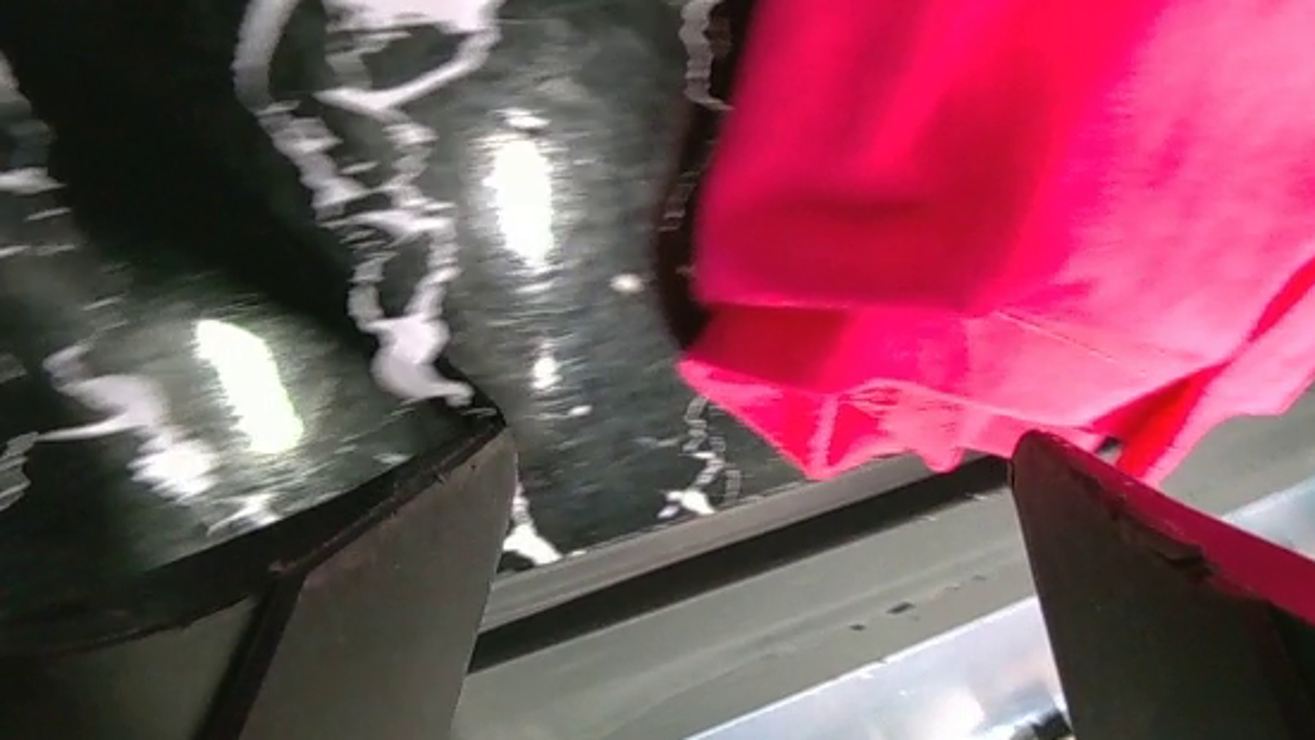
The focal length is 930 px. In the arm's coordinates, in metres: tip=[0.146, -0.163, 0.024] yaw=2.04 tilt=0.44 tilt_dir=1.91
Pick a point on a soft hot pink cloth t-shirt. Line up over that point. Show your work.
Soft hot pink cloth t-shirt: at (1137, 58)
Going straight down, the gripper lands at: (740, 421)
Gap right in the image: about 0.046 m
Gap up in the image: about 0.065 m
Image right, in the arm's axes = (cos(yaw), sin(yaw)) = (cos(2.04), sin(2.04)) = (-0.452, 0.892)
Image up, in the arm's axes = (-sin(yaw), cos(yaw)) = (-0.892, -0.452)
Move = gap right * image right + gap up * image up = 0.046 * (-0.452, 0.892) + 0.065 * (-0.892, -0.452) = (-0.079, 0.012) m
New position = tip + move = (0.146, -0.163) + (-0.079, 0.012) = (0.067, -0.151) m
Distance to move = sqrt((-0.079)^2 + 0.012^2) = 0.080 m
Lined up before moving (within 0.02 m)? 0.080 >= 0.02, so no
